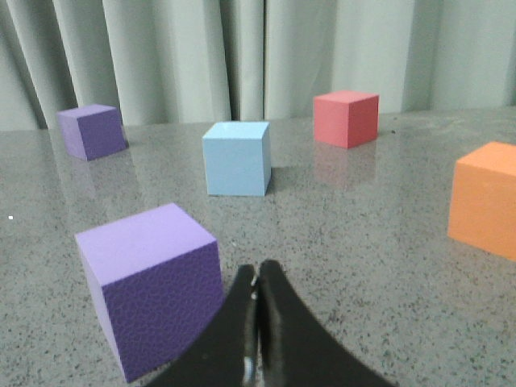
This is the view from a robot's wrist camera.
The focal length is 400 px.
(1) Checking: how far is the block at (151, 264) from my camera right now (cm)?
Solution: 19.5
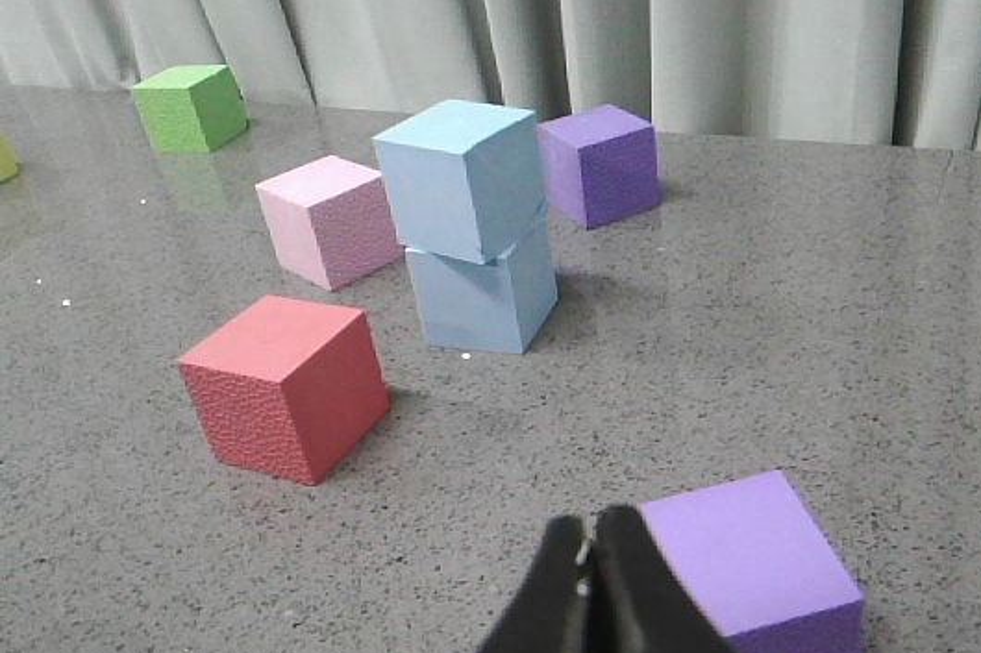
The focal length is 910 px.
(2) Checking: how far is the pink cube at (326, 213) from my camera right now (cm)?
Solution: 56.1
